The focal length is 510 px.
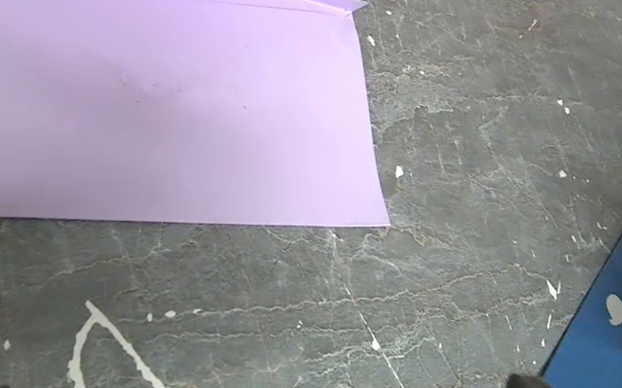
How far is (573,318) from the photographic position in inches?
11.89

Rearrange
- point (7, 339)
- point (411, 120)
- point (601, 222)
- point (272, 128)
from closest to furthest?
1. point (7, 339)
2. point (272, 128)
3. point (411, 120)
4. point (601, 222)

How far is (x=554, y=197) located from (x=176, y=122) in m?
0.238

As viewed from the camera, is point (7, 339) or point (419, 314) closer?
point (7, 339)

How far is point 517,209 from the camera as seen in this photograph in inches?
11.88

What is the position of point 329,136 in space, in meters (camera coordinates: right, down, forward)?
(0.007, -0.026, 0.239)

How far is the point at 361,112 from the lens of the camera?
255 millimetres

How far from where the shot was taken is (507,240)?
0.289 m

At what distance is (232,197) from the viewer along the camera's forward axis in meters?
0.203

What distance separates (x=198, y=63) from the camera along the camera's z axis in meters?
0.209

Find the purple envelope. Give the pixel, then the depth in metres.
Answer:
[69, 89], 0.176 metres

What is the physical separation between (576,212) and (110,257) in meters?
0.279

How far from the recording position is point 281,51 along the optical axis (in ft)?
0.775

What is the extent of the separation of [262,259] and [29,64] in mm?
110

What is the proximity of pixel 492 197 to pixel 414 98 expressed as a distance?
6.7cm

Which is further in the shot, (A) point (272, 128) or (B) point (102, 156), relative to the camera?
(A) point (272, 128)

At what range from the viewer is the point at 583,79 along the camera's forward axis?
39.0 centimetres

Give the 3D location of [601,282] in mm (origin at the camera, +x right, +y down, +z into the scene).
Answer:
(166, 45, 323)
